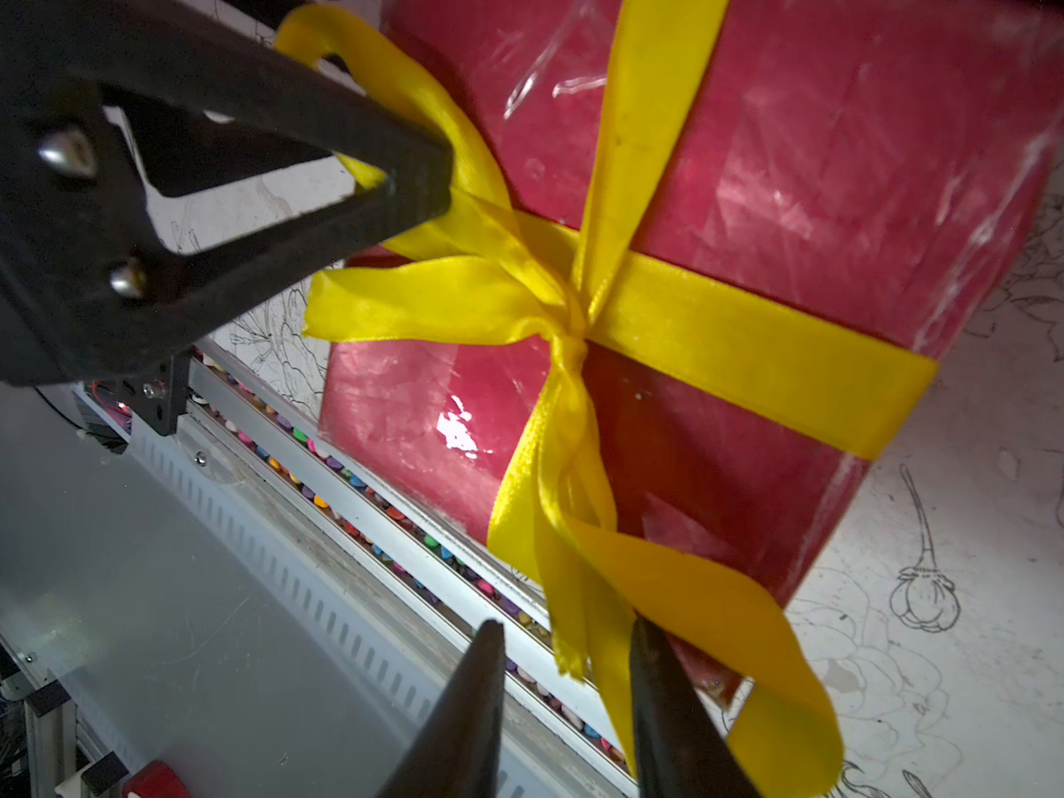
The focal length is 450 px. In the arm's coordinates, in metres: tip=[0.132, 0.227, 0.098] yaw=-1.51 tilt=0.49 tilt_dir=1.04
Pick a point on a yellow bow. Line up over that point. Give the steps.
Yellow bow: at (560, 311)
Where the gripper would land: (573, 637)
Error right in the image ≈ -0.008 m
Error up in the image ≈ 0.065 m
Image right, in the arm's axes = (cos(yaw), sin(yaw)) = (cos(-1.51), sin(-1.51)) = (0.061, -0.998)
Image up, in the arm's axes = (-sin(yaw), cos(yaw)) = (0.998, 0.061)
Move = error right × image right + error up × image up = -0.008 × (0.061, -0.998) + 0.065 × (0.998, 0.061) = (0.064, 0.012) m
Target = tip + move = (0.132, 0.227) + (0.064, 0.012) = (0.196, 0.239) m
Length of the move = √(0.064² + 0.012²) = 0.065 m
Already lined up (within 0.02 m)? 0.065 ≥ 0.02, so no
